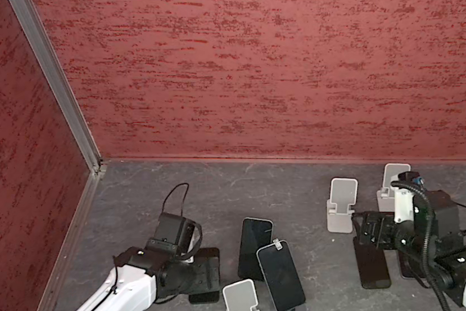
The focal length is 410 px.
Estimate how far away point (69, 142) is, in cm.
113.6
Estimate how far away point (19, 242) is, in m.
0.91
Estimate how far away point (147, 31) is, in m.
0.94
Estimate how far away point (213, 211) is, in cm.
112.3
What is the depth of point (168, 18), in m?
0.92
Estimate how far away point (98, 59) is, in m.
1.00
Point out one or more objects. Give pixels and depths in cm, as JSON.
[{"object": "middle black phone with tag", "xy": [372, 264], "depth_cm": 101.4}]
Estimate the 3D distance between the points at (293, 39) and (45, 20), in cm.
57.1
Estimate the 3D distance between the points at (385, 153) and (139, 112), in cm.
73.0
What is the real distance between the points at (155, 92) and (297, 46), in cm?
38.7
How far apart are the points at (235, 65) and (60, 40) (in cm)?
42.0
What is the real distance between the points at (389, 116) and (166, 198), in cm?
66.6
